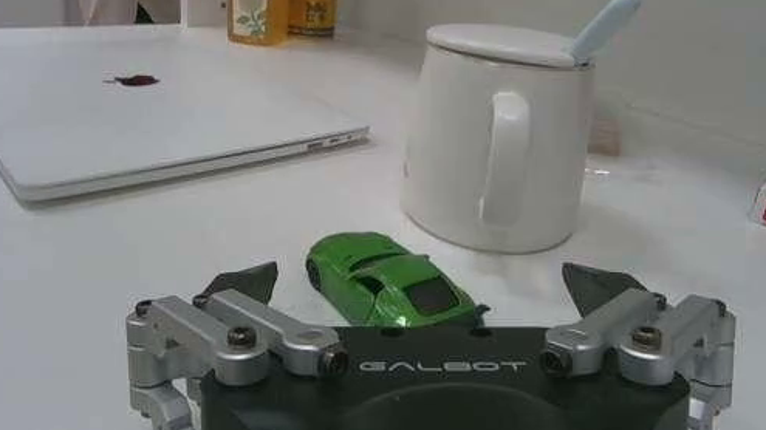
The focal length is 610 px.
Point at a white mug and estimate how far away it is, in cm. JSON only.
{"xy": [494, 174], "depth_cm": 24.6}
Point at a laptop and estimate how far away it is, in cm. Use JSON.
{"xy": [81, 116], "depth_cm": 37.0}
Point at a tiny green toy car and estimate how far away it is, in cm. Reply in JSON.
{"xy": [379, 285], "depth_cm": 21.4}
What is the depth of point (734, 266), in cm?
29.8
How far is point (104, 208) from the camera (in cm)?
28.8
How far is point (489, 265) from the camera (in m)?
0.276
